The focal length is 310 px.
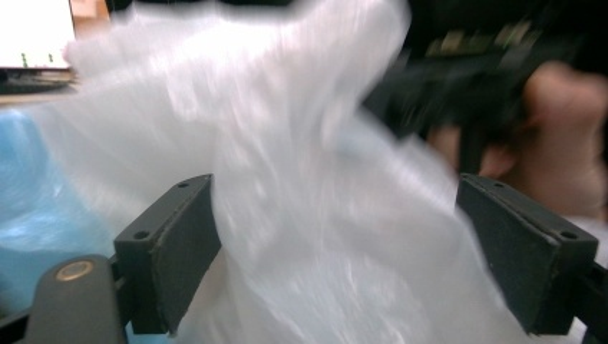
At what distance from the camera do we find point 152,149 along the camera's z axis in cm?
10.0

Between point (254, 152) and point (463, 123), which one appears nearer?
point (254, 152)

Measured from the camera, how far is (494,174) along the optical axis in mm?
160

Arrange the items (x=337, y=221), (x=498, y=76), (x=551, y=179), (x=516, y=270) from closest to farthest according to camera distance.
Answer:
(x=516, y=270)
(x=337, y=221)
(x=498, y=76)
(x=551, y=179)

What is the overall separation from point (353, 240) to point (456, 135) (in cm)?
8.4

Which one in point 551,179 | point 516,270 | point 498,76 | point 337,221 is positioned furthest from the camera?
point 551,179

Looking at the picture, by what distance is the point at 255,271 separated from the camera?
0.09 meters

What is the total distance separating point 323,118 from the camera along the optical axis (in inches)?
4.04

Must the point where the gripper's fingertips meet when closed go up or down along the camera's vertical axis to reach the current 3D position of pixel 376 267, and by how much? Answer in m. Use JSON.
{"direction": "down", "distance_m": 0.019}

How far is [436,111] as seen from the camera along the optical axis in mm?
138

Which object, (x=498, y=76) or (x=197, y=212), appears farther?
(x=498, y=76)

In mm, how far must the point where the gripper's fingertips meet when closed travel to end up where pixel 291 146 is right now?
26

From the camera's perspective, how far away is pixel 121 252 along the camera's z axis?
61 mm

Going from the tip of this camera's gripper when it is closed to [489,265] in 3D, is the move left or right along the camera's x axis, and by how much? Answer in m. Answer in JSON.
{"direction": "right", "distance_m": 0.037}

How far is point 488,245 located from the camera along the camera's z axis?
3.06 inches

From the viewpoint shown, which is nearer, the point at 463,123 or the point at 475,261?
the point at 475,261

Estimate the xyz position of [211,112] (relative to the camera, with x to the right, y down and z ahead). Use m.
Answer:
(-0.030, -0.020, 0.102)

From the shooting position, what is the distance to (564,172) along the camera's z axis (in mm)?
150

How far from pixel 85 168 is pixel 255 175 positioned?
2.30 inches

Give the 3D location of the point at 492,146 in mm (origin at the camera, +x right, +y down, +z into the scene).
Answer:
(94, -13, 155)

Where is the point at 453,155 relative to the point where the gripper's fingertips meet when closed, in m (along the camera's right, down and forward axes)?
(0.060, -0.015, 0.031)

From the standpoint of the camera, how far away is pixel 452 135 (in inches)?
5.56

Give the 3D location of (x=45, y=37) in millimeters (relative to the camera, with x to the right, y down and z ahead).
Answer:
(-1244, -646, 1484)

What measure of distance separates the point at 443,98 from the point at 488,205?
7.3cm

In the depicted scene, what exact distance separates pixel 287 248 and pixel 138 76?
80mm

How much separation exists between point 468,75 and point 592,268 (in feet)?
0.31

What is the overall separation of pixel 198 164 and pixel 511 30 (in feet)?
0.50
